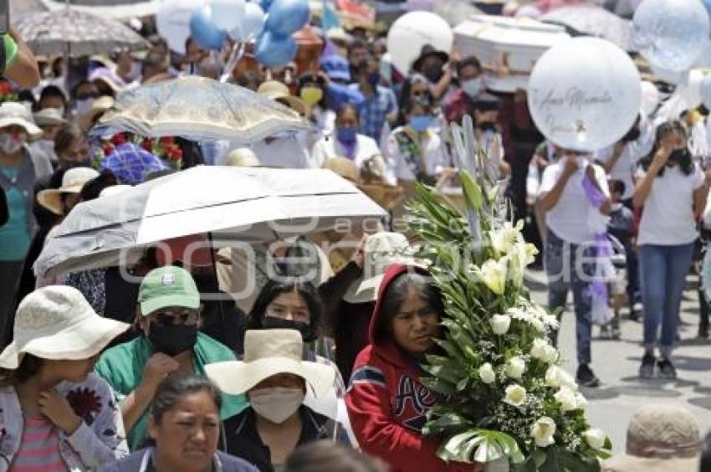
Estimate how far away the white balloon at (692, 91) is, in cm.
1753.1
